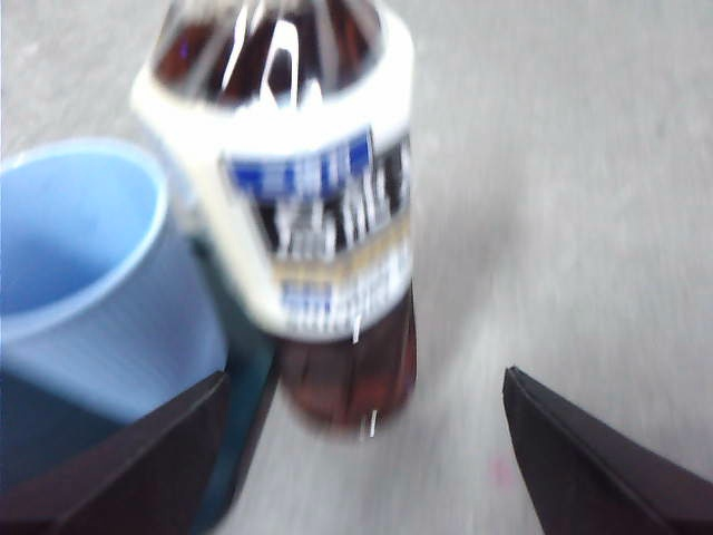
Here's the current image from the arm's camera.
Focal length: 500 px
Question: In a Ken Burns effect going from the blue cup at pixel (84, 280) to the dark tea bottle at pixel (295, 213), does the view drift left or right?
Answer: right

Question: To set a block down between the blue cup at pixel (84, 280) and the dark tea bottle at pixel (295, 213) in the image, which side of the dark tea bottle at pixel (295, 213) should it go on, right or left?
Answer: left

Question: If the dark tea bottle at pixel (295, 213) and the blue cup at pixel (84, 280) were towed in a line straight toward the camera, would the dark tea bottle at pixel (295, 213) be in front?
Answer: yes

